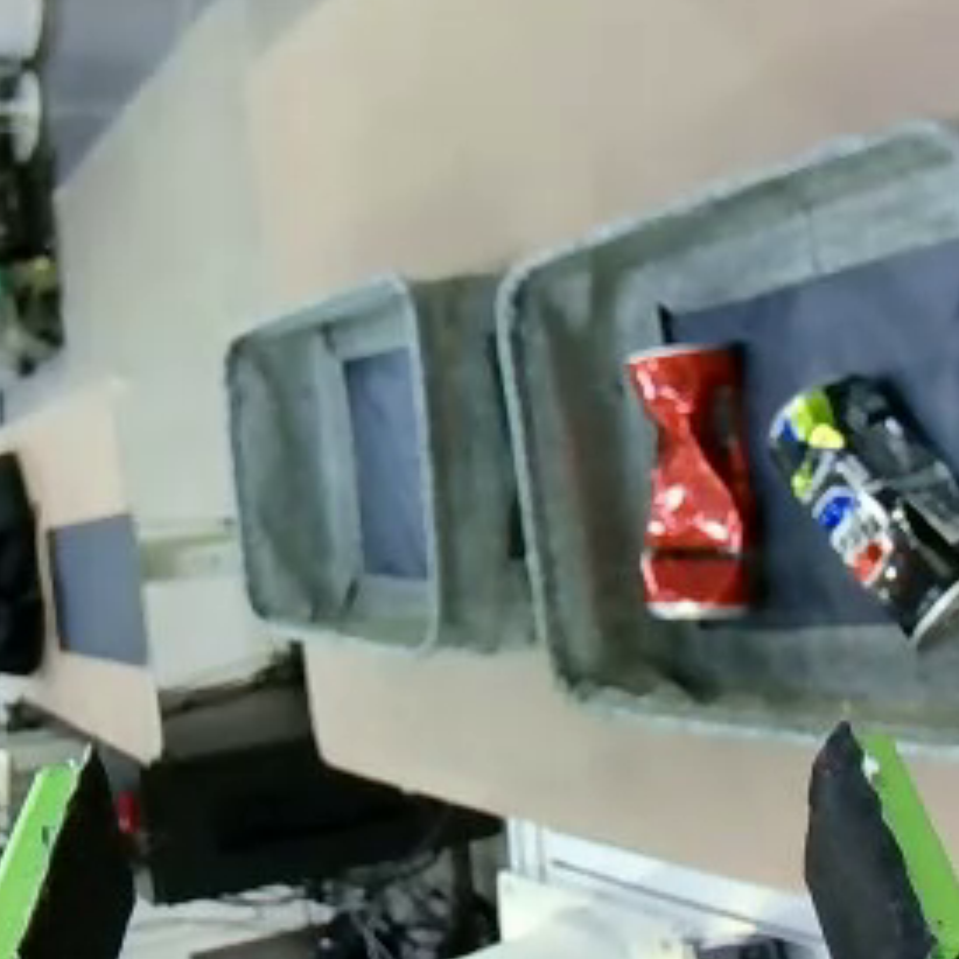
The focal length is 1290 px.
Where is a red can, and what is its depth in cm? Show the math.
Pixel: (687, 386)
Opposite edges: (684, 349), (704, 622)
Apparent size = √((704 − 684)² + (622 − 349)²) = 274 px
Real size ≈ 12.5 cm
Distance from the camera = focal length × real size / apparent size = 1290 × 12.5 / 274 = 58.9 cm
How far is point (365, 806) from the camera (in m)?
2.09
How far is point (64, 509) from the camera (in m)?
2.23
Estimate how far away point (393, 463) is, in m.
0.90
